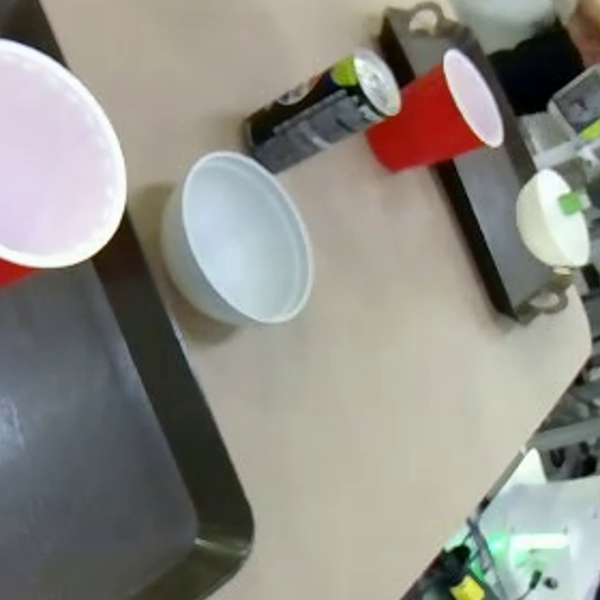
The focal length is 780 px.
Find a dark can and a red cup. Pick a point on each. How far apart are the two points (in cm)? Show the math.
Dark can: pixel (354, 95), depth ~ 51.7 cm
Red cup: pixel (451, 110), depth ~ 64.7 cm
Difference across the image ~ 12.4 cm
Depth difference = 64.7 - 51.7 = 13.0 cm
Distance = sqrt(difference across the image**2 + depth difference**2) = sqrt(12.4**2 + 13.0**2) = 18.0 cm
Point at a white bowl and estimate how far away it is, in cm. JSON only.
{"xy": [236, 241], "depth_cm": 52.8}
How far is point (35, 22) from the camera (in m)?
0.431
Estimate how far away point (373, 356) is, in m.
0.642
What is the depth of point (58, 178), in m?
0.325
